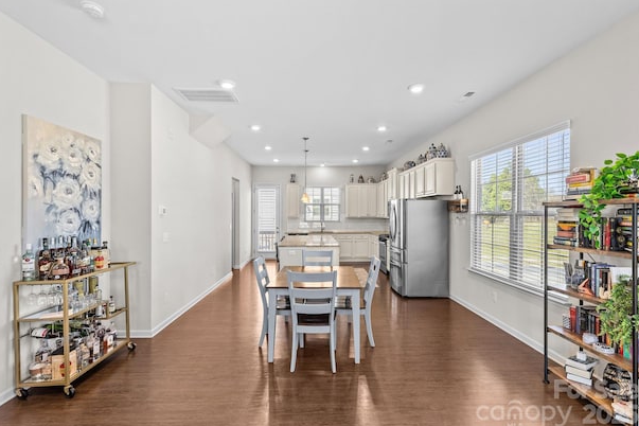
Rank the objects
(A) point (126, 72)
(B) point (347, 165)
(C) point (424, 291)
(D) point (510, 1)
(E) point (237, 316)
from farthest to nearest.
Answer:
(B) point (347, 165) > (C) point (424, 291) > (E) point (237, 316) > (A) point (126, 72) > (D) point (510, 1)

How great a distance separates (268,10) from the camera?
237 cm

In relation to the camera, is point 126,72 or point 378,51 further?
point 126,72

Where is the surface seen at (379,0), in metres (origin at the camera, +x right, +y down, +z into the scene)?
(0.40, -1.41, 2.25)

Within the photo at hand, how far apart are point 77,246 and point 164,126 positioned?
1.74 m

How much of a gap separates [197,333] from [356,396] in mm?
2223

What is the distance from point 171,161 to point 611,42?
4.56m

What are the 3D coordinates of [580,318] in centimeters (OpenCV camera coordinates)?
(200, 81, 256)

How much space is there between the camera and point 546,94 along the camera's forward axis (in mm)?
3266

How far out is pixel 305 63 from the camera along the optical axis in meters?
3.18

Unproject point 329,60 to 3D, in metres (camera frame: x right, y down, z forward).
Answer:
(0.09, -1.40, 3.13)

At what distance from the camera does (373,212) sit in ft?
31.4

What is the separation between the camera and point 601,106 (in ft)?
8.76

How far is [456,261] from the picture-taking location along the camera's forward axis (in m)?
5.34

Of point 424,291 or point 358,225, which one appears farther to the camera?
point 358,225

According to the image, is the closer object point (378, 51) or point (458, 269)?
point (378, 51)

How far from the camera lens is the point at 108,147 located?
3.77 m

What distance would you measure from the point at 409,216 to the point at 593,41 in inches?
130

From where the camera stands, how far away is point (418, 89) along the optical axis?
12.4 feet

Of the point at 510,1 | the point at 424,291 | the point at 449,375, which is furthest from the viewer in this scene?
the point at 424,291

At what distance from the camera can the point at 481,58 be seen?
10.0 feet

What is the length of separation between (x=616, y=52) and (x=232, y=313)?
489 cm

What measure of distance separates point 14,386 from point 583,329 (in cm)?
436
